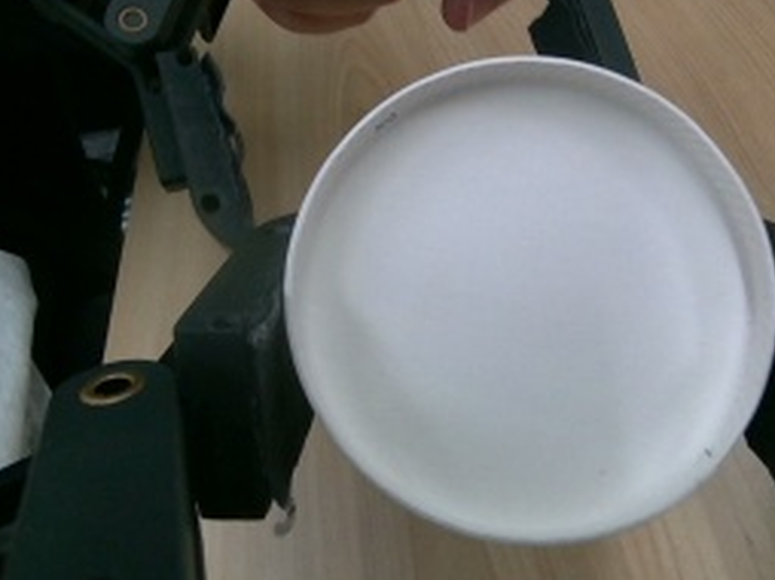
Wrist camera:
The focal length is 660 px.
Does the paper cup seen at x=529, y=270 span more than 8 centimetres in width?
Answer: no
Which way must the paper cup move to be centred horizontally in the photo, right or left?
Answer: left
